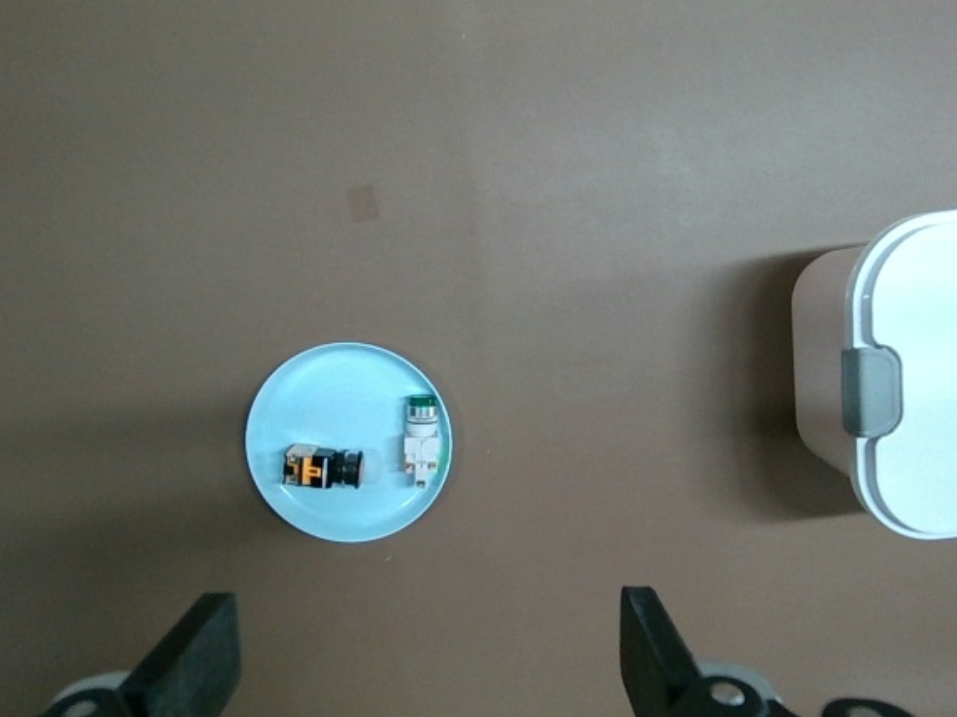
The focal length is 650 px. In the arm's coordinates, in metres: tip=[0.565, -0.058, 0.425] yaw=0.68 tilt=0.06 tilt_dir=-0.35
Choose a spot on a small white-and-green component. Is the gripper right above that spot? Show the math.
Small white-and-green component: pixel (420, 442)
Where the gripper would land: (449, 361)
Error right in the image ≈ -0.027 m
Error up in the image ≈ -0.065 m
Image right, in the arm's axes = (cos(yaw), sin(yaw)) = (cos(0.68), sin(0.68)) = (0.778, 0.629)
Image up, in the arm's axes = (-sin(yaw), cos(yaw)) = (-0.629, 0.778)
Move = error right × image right + error up × image up = -0.027 × (0.778, 0.629) + (-0.065) × (-0.629, 0.778) = (0.020, -0.068) m
Target = tip + move = (0.565, -0.058) + (0.020, -0.068) = (0.585, -0.126) m
Length of the move = √(0.020² + (-0.068)²) = 0.071 m
Lined up (within 0.02 m)? 0.071 ≥ 0.02, so no
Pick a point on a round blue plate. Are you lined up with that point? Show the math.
Round blue plate: pixel (346, 391)
Where the gripper would land: (449, 361)
Error right in the image ≈ -0.094 m
Error up in the image ≈ -0.024 m
Image right, in the arm's axes = (cos(yaw), sin(yaw)) = (cos(0.68), sin(0.68)) = (0.778, 0.629)
Image up, in the arm's axes = (-sin(yaw), cos(yaw)) = (-0.629, 0.778)
Move = error right × image right + error up × image up = -0.094 × (0.778, 0.629) + (-0.024) × (-0.629, 0.778) = (-0.058, -0.078) m
Target = tip + move = (0.565, -0.058) + (-0.058, -0.078) = (0.507, -0.136) m
Length of the move = √((-0.058)² + (-0.078)²) = 0.097 m
Lined up (within 0.02 m)? 0.097 ≥ 0.02, so no
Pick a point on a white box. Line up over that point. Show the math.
White box: pixel (937, 370)
Where the gripper would land: (449, 361)
Error right in the image ≈ 0.347 m
Error up in the image ≈ 0.005 m
Image right, in the arm's axes = (cos(yaw), sin(yaw)) = (cos(0.68), sin(0.68)) = (0.778, 0.629)
Image up, in the arm's axes = (-sin(yaw), cos(yaw)) = (-0.629, 0.778)
Move = error right × image right + error up × image up = 0.347 × (0.778, 0.629) + 0.005 × (-0.629, 0.778) = (0.267, 0.222) m
Target = tip + move = (0.565, -0.058) + (0.267, 0.222) = (0.832, 0.164) m
Length of the move = √(0.267² + 0.222²) = 0.347 m
Lined up already (within 0.02 m)? 0.347 ≥ 0.02, so no
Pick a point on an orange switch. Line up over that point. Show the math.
Orange switch: pixel (323, 470)
Where the gripper would land: (449, 361)
Error right in the image ≈ -0.114 m
Error up in the image ≈ -0.090 m
Image right, in the arm's axes = (cos(yaw), sin(yaw)) = (cos(0.68), sin(0.68)) = (0.778, 0.629)
Image up, in the arm's axes = (-sin(yaw), cos(yaw)) = (-0.629, 0.778)
Move = error right × image right + error up × image up = -0.114 × (0.778, 0.629) + (-0.090) × (-0.629, 0.778) = (-0.032, -0.142) m
Target = tip + move = (0.565, -0.058) + (-0.032, -0.142) = (0.533, -0.200) m
Length of the move = √((-0.032)² + (-0.142)²) = 0.146 m
Lined up already (within 0.02 m)? 0.146 ≥ 0.02, so no
